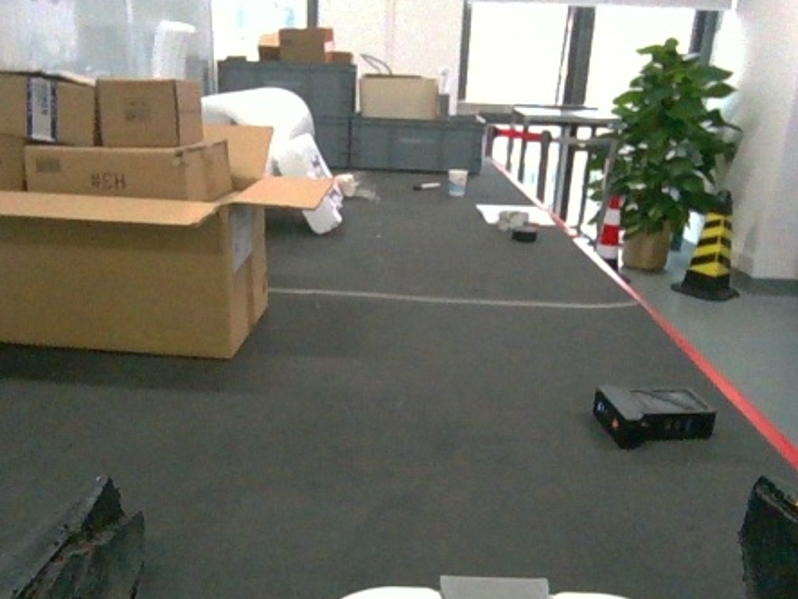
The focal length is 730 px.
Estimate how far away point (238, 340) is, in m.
1.175
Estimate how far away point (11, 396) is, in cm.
100.2
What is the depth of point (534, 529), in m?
0.760
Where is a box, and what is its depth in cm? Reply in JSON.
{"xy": [146, 112], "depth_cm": 106.7}
